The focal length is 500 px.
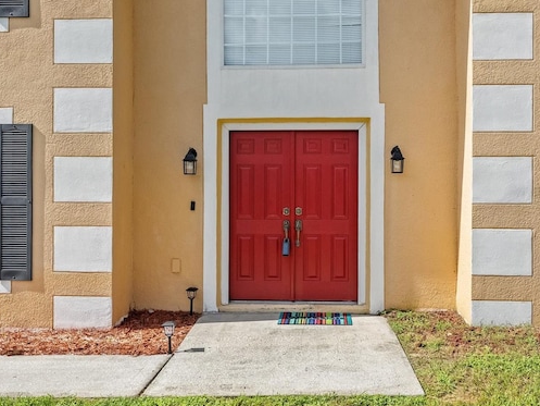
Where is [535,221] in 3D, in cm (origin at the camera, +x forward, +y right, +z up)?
(541, 290, -20)

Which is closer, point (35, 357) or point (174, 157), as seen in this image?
point (35, 357)

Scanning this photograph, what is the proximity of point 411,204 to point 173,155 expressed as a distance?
3.01 meters

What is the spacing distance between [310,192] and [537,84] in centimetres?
284

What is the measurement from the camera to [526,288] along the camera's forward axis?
5428 millimetres

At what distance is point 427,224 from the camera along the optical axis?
609cm

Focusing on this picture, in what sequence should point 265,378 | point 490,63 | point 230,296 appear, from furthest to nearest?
point 230,296, point 490,63, point 265,378

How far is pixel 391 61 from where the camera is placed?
20.0 ft

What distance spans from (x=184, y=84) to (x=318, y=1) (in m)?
1.98

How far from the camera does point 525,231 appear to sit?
213 inches

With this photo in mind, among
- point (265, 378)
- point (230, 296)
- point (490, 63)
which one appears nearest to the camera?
point (265, 378)

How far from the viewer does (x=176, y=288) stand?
6384mm

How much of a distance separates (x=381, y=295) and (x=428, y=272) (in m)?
0.63

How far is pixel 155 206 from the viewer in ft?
20.9

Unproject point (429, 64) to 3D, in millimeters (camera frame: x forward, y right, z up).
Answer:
(6045, 1950, 1684)

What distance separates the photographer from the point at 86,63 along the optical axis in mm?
5772

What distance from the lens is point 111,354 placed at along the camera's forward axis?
4.98 metres

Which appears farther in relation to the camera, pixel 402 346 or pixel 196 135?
pixel 196 135

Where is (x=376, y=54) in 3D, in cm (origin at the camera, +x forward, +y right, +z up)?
(610, 131, 181)

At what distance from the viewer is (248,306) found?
636cm

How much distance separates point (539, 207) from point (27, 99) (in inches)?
229

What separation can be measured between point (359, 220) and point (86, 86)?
11.7 ft
